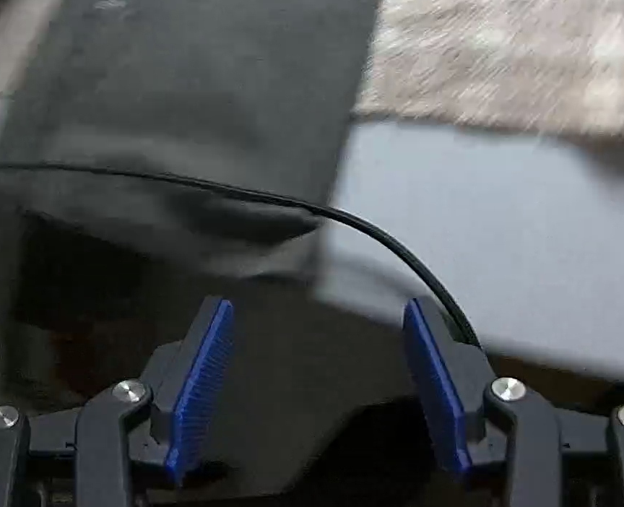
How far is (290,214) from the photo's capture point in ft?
0.57

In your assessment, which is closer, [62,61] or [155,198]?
[155,198]

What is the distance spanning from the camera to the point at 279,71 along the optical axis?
0.18 meters

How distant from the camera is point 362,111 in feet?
0.53

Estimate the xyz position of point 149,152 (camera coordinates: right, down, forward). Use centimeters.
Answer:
(-8.7, -5.2, 22.0)

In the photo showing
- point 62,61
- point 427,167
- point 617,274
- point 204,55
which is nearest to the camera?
point 617,274

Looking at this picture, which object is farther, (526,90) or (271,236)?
(271,236)

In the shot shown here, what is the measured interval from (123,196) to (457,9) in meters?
0.19

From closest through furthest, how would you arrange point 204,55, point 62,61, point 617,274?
point 617,274, point 204,55, point 62,61

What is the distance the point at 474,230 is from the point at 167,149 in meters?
0.15

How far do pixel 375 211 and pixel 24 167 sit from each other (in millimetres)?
297

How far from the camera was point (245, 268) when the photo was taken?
0.19m

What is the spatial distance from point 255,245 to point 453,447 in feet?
0.42

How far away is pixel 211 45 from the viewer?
0.681ft

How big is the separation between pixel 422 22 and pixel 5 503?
19.1cm

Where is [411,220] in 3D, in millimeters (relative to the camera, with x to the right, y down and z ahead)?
(33, -11, 147)

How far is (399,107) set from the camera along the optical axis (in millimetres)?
153

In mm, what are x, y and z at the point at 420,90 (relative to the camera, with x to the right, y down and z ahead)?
(40, -58, 150)

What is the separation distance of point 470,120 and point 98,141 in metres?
0.22

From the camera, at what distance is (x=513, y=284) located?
0.13 metres

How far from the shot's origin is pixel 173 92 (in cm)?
21.7

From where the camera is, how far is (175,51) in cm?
22.1

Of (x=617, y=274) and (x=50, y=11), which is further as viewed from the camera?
(x=50, y=11)
